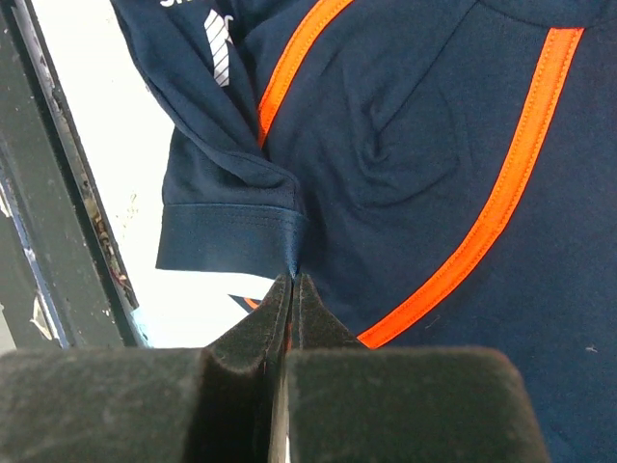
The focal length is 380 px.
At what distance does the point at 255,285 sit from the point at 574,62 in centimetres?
14.6

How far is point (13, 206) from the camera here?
10.88 inches

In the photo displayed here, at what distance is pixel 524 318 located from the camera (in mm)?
150

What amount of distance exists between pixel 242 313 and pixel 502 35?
0.176 m

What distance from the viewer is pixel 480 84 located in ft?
0.449

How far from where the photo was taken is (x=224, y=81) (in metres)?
0.164

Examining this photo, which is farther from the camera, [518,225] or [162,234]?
[162,234]

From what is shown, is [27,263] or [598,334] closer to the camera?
[598,334]

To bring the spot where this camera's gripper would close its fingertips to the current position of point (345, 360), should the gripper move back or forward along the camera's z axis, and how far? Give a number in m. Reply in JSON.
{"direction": "back", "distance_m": 0.116}

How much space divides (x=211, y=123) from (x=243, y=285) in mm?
74

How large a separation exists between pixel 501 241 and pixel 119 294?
24.5 cm

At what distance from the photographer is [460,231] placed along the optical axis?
0.154 m

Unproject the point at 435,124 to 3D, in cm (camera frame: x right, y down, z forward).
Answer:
(4.9, -4.3, 14.8)

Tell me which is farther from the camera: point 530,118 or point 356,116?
point 356,116

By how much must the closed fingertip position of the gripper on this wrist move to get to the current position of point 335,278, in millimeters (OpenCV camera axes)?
(18, 1, 28)

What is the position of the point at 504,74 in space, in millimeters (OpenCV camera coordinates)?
(69, -56, 133)

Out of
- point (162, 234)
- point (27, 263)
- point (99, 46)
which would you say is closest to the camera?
point (162, 234)

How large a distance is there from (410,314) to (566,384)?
0.214ft

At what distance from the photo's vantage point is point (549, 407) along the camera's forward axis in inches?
6.04

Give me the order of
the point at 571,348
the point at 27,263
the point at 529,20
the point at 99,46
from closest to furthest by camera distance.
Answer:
the point at 529,20 → the point at 571,348 → the point at 99,46 → the point at 27,263

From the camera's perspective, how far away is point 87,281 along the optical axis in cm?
26.5

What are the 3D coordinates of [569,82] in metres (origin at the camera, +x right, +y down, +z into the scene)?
(0.087, -0.051, 0.126)

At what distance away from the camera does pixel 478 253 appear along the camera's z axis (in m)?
0.152

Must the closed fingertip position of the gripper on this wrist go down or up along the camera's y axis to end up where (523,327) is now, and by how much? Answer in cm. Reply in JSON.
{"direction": "down", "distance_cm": 1.8}

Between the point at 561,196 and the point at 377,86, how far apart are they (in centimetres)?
8.1

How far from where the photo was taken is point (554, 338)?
0.483ft

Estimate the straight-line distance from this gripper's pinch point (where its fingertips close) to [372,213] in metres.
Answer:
0.046
